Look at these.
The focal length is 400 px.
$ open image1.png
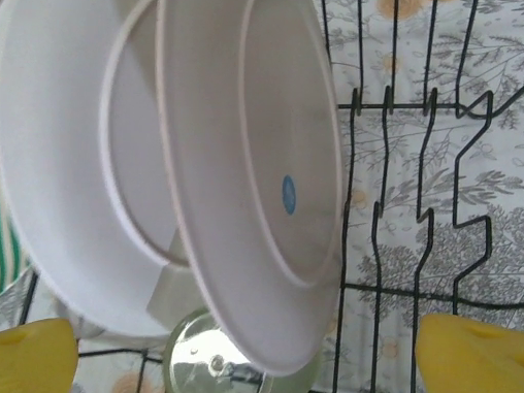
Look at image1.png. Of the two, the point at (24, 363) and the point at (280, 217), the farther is the point at (280, 217).
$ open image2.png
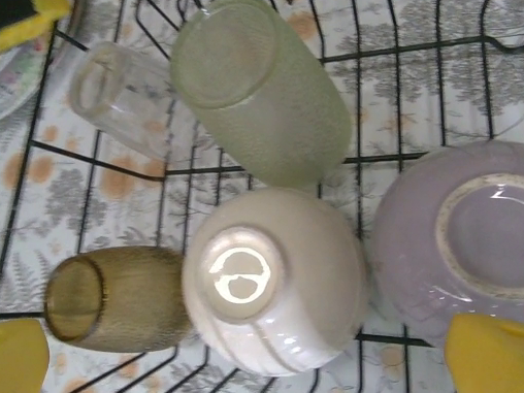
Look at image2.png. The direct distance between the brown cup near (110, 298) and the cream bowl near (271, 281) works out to 9 cm.
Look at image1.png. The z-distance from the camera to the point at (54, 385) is 8 cm.
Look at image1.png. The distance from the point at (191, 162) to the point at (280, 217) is 7 cm.
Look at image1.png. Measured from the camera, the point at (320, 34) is 29 cm away.
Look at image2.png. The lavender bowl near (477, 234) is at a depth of 17 cm.
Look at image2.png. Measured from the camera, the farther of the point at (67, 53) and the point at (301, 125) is the point at (67, 53).
